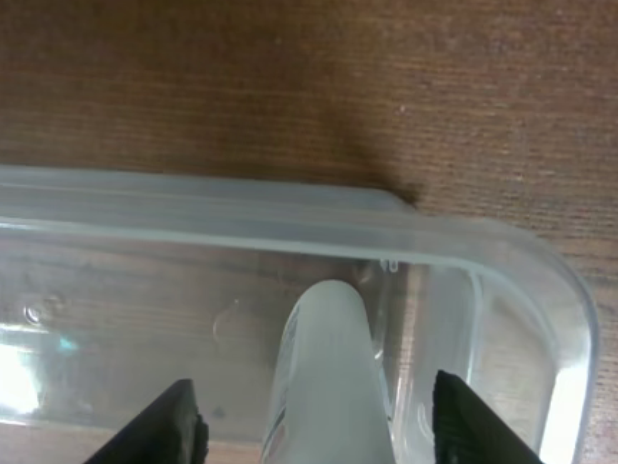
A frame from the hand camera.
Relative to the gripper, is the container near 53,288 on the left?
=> Yep
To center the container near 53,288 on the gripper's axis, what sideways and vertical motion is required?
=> Go 10.0 cm left and 2.7 cm down.
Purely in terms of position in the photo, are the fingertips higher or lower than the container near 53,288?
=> The fingertips are lower in the photo.
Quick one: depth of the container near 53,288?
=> Estimated at 18.9 cm.
